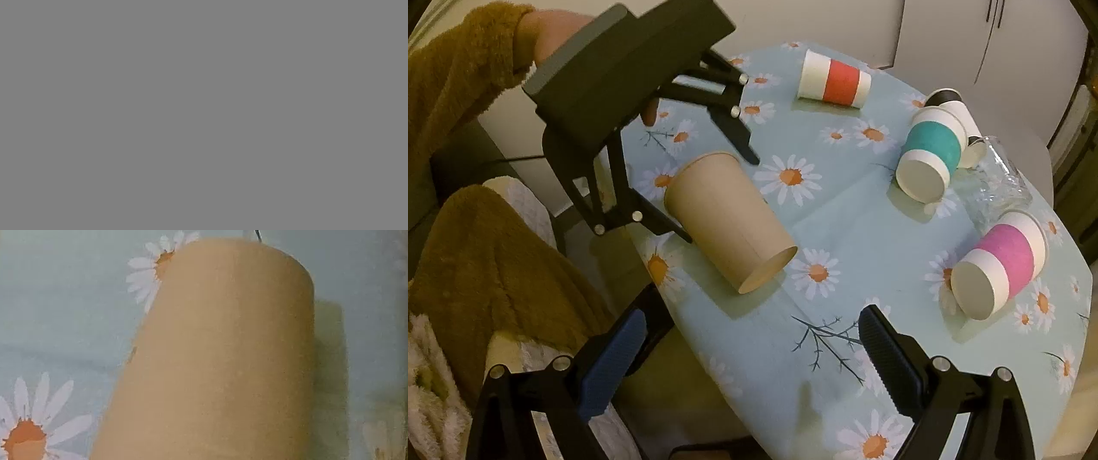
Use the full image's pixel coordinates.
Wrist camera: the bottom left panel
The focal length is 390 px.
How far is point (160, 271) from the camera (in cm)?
16.7
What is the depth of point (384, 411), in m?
0.131
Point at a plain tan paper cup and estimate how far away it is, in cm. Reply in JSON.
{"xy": [212, 400], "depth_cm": 8.8}
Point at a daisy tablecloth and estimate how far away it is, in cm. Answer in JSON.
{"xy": [62, 275], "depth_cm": 18.0}
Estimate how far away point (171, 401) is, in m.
0.090
